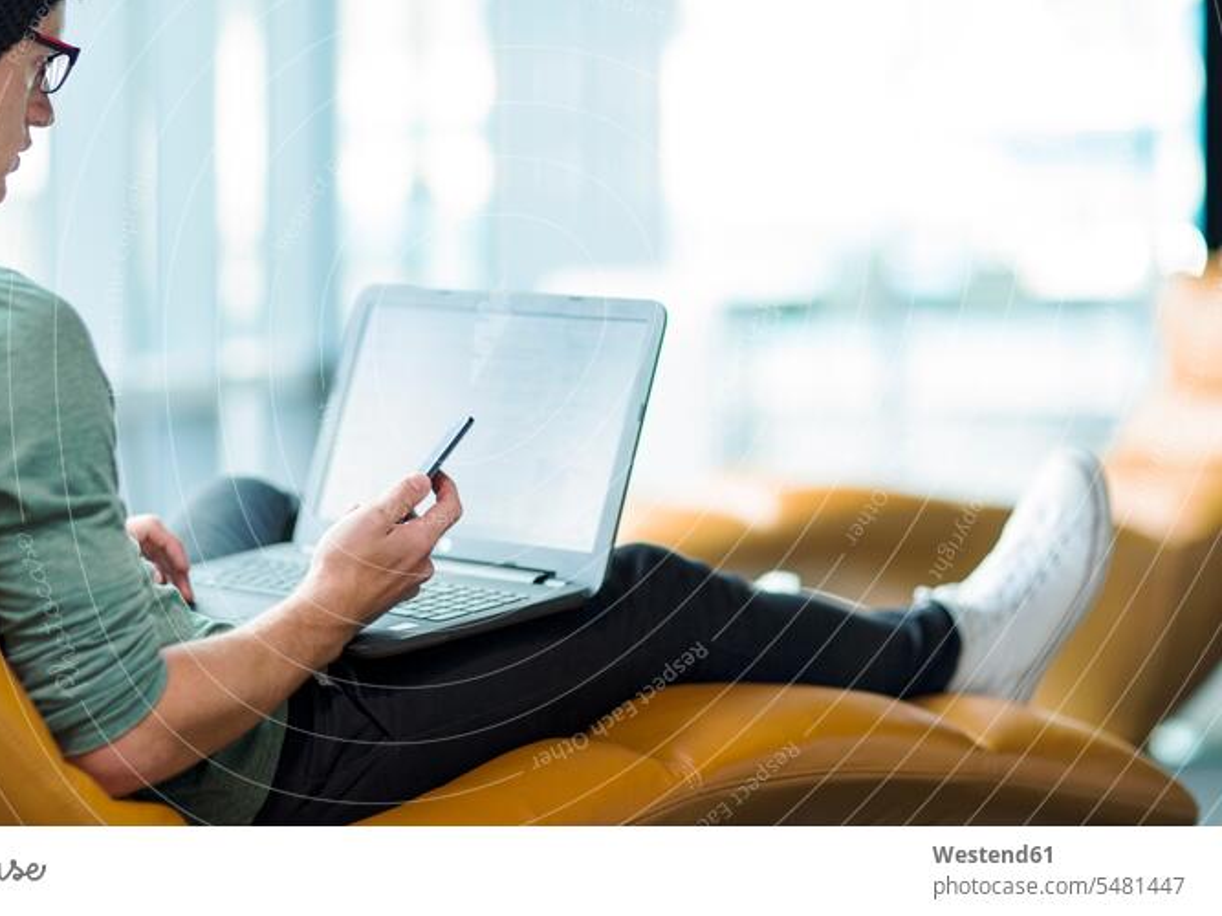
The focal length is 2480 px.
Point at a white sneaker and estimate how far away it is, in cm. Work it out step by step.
Location: (1032, 581)
Edges: (973, 693), (1094, 457)
Size in pixels = sqrt((1094 - 973)^2 + (693 - 457)^2) = 265 px
Real size: about 27.9 cm
Depth = focal length * real size / size in pixels = 2480 * 27.9 / 265 = 261.1 cm
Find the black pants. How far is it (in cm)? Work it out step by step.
Location: (552, 665)
Edges: (294, 698), (953, 632)
Size in pixels = sqrt((953 - 294)^2 + (698 - 632)^2) = 662 px
Real size: about 61.2 cm
Depth = focal length * real size / size in pixels = 2480 * 61.2 / 662 = 229.3 cm
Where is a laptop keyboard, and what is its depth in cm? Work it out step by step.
Location: (414, 609)
Edges: (195, 572), (528, 598)
Size in pixels = sqrt((528 - 195)^2 + (598 - 572)^2) = 334 px
Real size: about 32.1 cm
Depth = focal length * real size / size in pixels = 2480 * 32.1 / 334 = 238.3 cm
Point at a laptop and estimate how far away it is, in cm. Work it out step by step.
Location: (499, 466)
Edges: (231, 620), (660, 308)
Size in pixels = sqrt((660 - 231)^2 + (620 - 308)^2) = 530 px
Real size: about 53.1 cm
Depth = focal length * real size / size in pixels = 2480 * 53.1 / 530 = 248.5 cm
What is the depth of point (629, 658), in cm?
229.8
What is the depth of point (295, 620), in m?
2.080
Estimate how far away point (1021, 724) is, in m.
2.393
